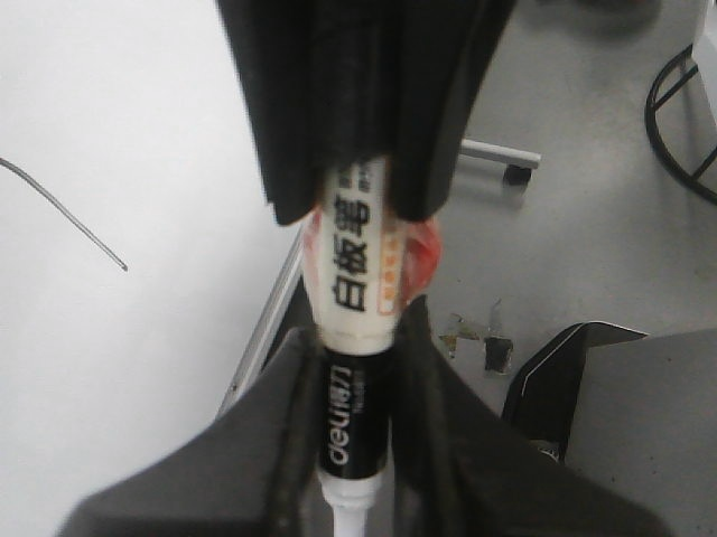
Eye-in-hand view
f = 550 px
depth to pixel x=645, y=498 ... 537 millimeters.
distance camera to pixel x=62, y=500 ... 314 millimeters.
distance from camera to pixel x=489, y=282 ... 1126 millimeters.
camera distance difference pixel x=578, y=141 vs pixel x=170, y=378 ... 885 millimeters.
